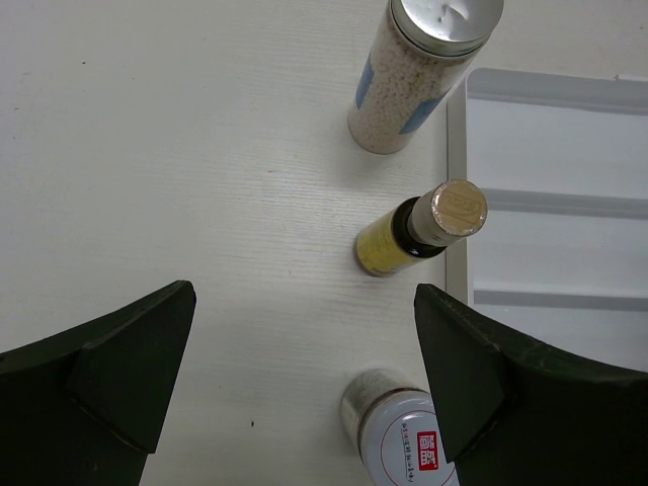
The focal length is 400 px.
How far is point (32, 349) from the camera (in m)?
0.083
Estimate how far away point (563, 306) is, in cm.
33.2
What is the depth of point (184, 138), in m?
0.330
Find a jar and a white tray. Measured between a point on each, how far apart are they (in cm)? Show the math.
Jar: pixel (428, 39), depth ≈ 20.2 cm
White tray: pixel (552, 146), depth ≈ 35.5 cm
Gap across the image ≈ 15.6 cm
Depth gap = 35.5 - 20.2 = 15.3 cm
Straight-line distance = √(gap across the image² + depth gap²) = √(15.6² + 15.3²) = 21.9 cm
